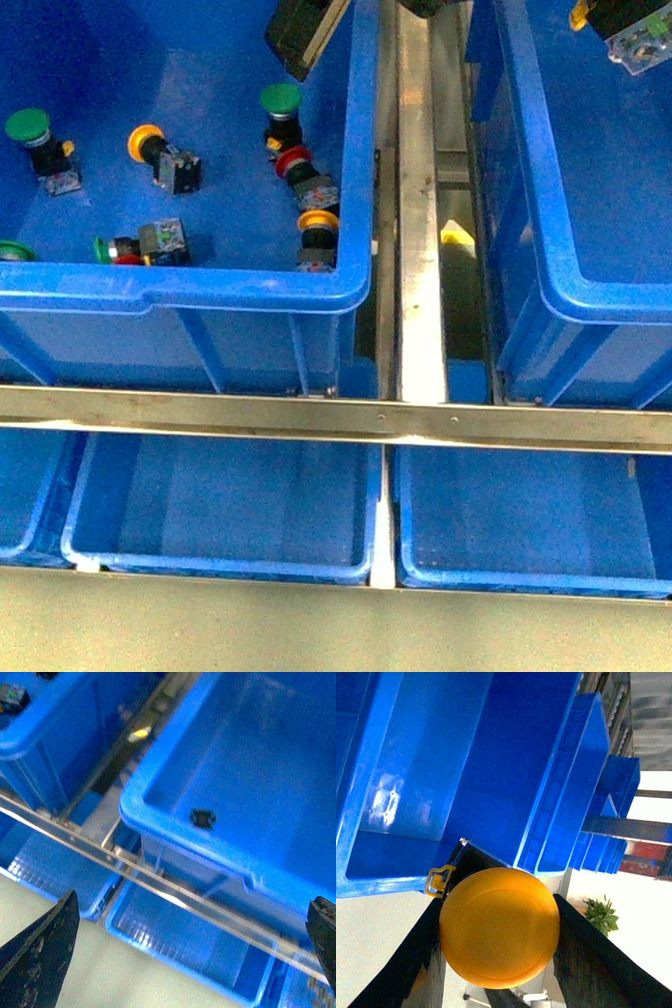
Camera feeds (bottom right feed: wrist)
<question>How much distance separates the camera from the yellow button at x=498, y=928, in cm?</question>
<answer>About 8.0 centimeters.</answer>
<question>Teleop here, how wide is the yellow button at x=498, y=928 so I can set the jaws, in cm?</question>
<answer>Probably around 3.3 centimeters.</answer>
